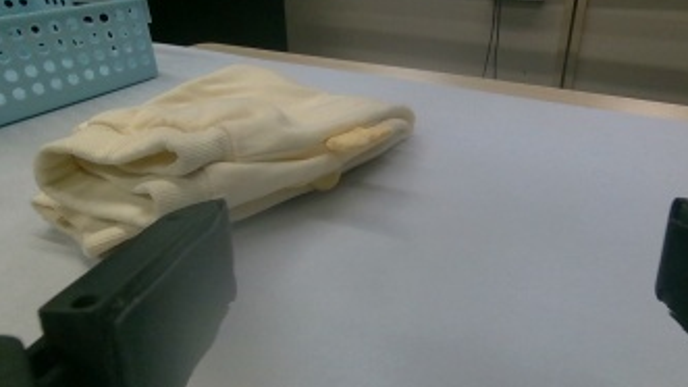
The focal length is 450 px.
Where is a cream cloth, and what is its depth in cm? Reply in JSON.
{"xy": [244, 138], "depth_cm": 23.0}
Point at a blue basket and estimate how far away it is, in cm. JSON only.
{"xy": [57, 42], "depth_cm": 39.4}
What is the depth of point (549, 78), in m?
1.465
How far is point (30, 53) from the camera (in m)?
0.377
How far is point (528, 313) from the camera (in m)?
0.194
